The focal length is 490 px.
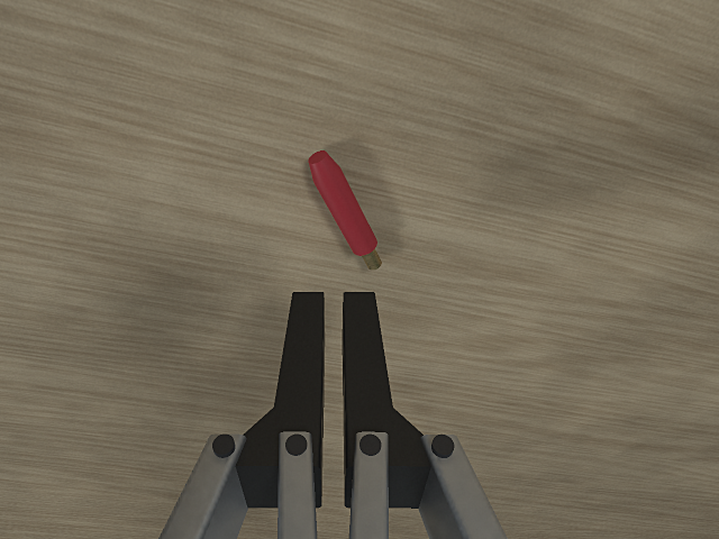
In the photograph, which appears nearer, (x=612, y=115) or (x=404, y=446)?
(x=404, y=446)

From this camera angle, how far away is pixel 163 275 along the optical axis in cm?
18.8

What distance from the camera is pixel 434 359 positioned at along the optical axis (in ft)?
0.771

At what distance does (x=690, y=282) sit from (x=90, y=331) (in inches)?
9.83

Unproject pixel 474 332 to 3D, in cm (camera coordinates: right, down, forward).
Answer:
(5.1, 2.8, 22.2)

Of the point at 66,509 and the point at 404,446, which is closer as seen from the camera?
the point at 404,446

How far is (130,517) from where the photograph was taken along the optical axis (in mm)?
366

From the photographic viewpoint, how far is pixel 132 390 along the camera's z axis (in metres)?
0.243

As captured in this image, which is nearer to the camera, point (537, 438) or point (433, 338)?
point (433, 338)

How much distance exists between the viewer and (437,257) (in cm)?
18.8

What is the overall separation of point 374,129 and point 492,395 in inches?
6.60

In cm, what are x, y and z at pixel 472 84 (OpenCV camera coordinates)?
(3.1, -5.2, 14.0)

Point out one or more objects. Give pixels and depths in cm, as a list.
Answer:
- plug (344, 207): 15.7 cm

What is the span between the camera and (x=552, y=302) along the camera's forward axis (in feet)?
0.686

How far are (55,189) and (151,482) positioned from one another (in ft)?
0.784

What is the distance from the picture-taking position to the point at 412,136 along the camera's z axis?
0.495 ft

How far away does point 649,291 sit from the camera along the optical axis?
207 mm

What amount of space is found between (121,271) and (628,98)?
17.9 centimetres
